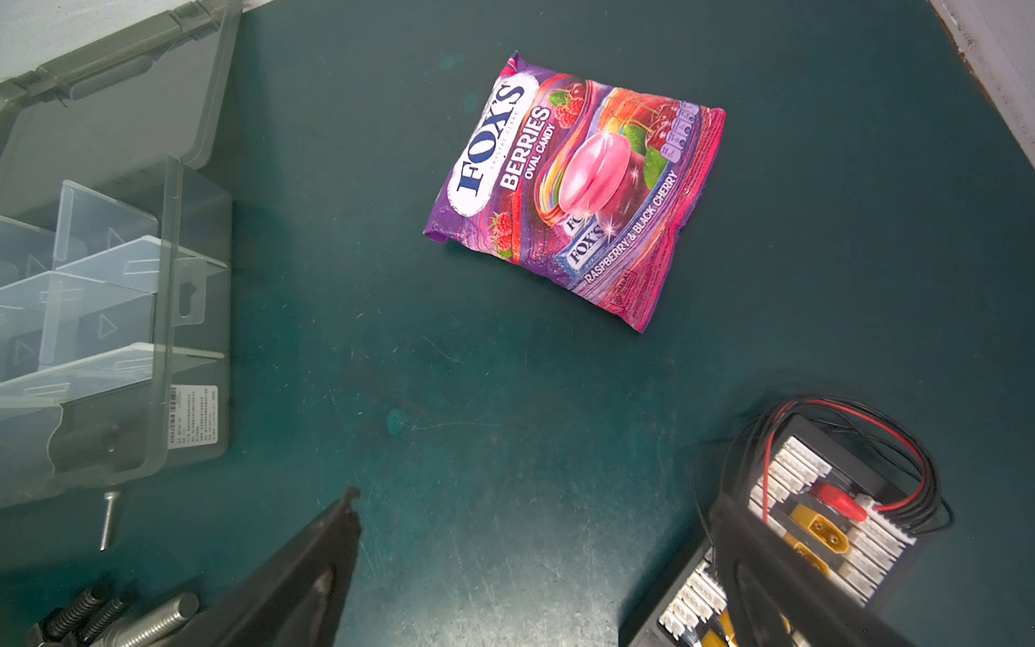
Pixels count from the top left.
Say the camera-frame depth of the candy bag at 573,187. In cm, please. around 20.9 cm
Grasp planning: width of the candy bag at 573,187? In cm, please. around 14.1 cm
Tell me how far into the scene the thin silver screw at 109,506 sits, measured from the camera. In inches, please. around 9.8 in
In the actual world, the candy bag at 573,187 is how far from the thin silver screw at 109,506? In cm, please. around 37.0 cm
